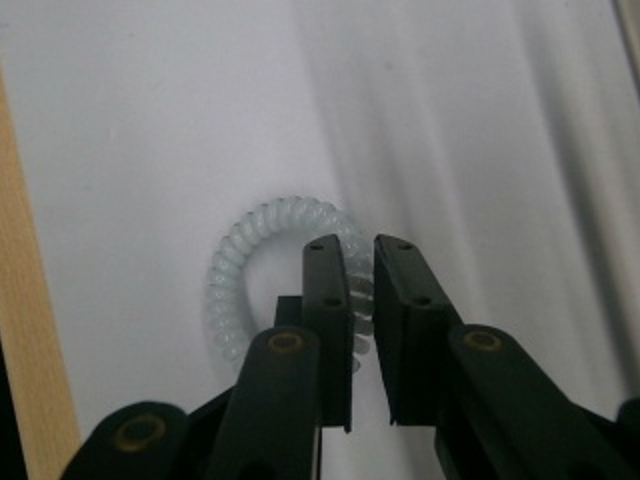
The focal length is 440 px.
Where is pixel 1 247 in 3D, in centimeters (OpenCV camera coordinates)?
(-11.0, 0.2, 14.8)

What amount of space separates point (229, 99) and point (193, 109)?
12 millimetres

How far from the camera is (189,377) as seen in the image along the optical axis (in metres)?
0.132

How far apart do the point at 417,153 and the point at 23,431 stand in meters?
0.160

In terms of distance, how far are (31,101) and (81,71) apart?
18 mm

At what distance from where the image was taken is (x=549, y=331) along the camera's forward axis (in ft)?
0.444

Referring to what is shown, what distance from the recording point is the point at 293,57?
13.7cm

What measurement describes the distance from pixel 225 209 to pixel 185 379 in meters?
0.053

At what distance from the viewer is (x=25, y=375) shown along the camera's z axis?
0.145m

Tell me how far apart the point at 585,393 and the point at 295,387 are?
0.386ft

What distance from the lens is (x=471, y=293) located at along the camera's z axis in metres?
0.135

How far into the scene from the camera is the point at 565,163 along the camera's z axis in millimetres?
138

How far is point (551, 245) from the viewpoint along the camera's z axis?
0.449ft

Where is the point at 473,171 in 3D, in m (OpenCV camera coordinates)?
(0.048, -0.022, 0.137)

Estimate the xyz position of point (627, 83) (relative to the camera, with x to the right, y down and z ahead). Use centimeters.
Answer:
(10.0, -5.1, 14.0)

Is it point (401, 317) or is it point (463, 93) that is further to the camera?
point (463, 93)

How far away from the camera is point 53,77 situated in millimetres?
135

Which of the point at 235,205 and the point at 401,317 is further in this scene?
the point at 235,205

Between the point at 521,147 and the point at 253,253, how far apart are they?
91mm

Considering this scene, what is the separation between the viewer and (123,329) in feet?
0.433

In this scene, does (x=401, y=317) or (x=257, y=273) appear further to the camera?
(x=257, y=273)
